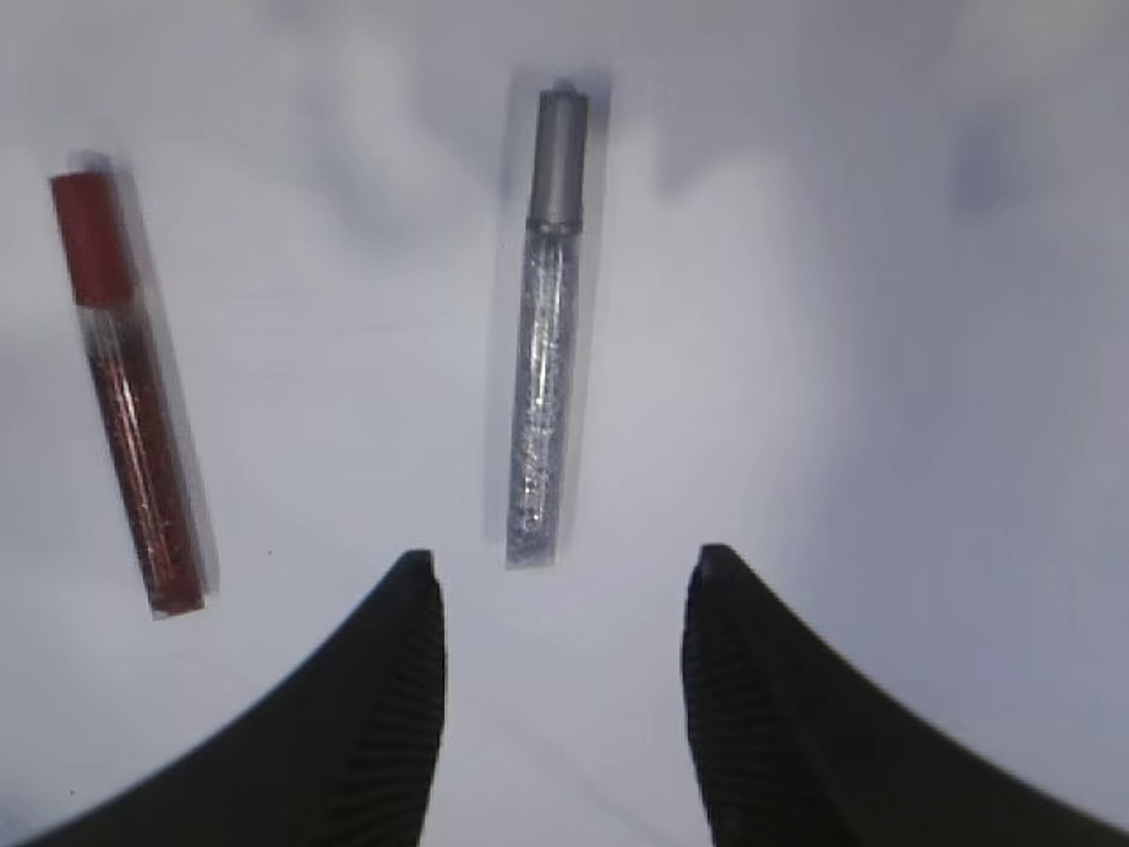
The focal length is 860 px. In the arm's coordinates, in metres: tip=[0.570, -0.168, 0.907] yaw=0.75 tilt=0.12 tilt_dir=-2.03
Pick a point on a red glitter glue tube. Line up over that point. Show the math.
Red glitter glue tube: pixel (115, 322)
Spot straight below the gripper: (602, 293)
Gap right in the image ≈ -0.125 m
Gap up in the image ≈ -0.011 m
Image right, in the arm's axes = (cos(yaw), sin(yaw)) = (cos(0.75), sin(0.75)) = (0.732, 0.682)
Image up, in the arm's axes = (-sin(yaw), cos(yaw)) = (-0.682, 0.732)
Move = gap right × image right + gap up × image up = -0.125 × (0.732, 0.682) + (-0.011) × (-0.682, 0.732) = (-0.084, -0.093) m
Target = tip + move = (0.570, -0.168) + (-0.084, -0.093) = (0.486, -0.261) m
Distance to move = √((-0.084)² + (-0.093)²) = 0.125 m
Lined up already (within 0.02 m)? 0.125 ≥ 0.02, so no
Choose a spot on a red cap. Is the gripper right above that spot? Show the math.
Red cap: pixel (83, 198)
Spot straight below the gripper: (602, 293)
Gap right in the image ≈ -0.127 m
Gap up in the image ≈ 0.020 m
Image right, in the arm's axes = (cos(yaw), sin(yaw)) = (cos(0.75), sin(0.75)) = (0.732, 0.682)
Image up, in the arm's axes = (-sin(yaw), cos(yaw)) = (-0.682, 0.732)
Move = gap right × image right + gap up × image up = -0.127 × (0.732, 0.682) + 0.020 × (-0.682, 0.732) = (-0.107, -0.072) m
Target = tip + move = (0.570, -0.168) + (-0.107, -0.072) = (0.463, -0.240) m
Distance to move = √((-0.107)² + (-0.072)²) = 0.129 m
Lined up (within 0.02 m)? 0.129 ≥ 0.02, so no
